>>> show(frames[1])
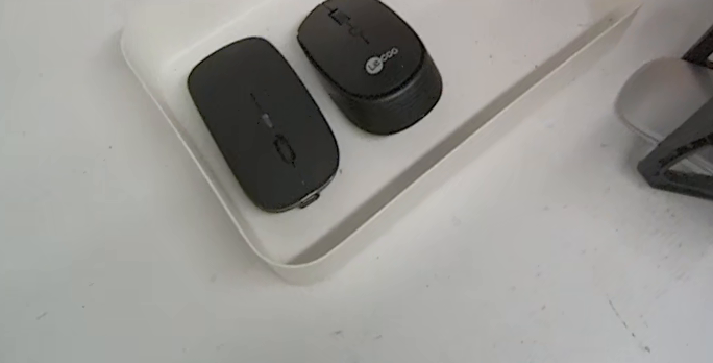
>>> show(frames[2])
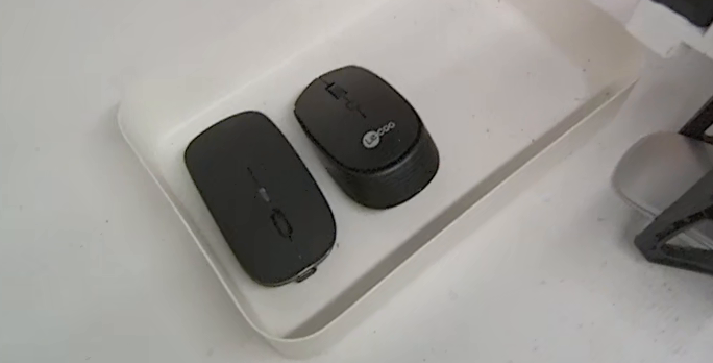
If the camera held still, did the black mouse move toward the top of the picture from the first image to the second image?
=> no
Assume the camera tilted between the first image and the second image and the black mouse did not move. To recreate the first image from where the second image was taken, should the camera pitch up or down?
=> down
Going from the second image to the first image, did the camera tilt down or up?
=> down
